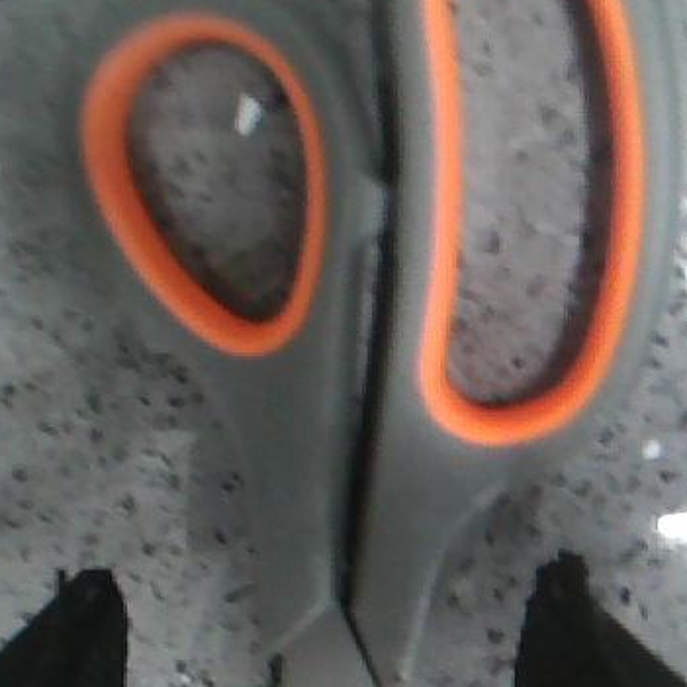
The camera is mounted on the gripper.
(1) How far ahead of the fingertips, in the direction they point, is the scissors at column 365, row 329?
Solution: 2.5 centimeters
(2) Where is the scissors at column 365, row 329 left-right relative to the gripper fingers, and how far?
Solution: 0.6 centimeters to the right
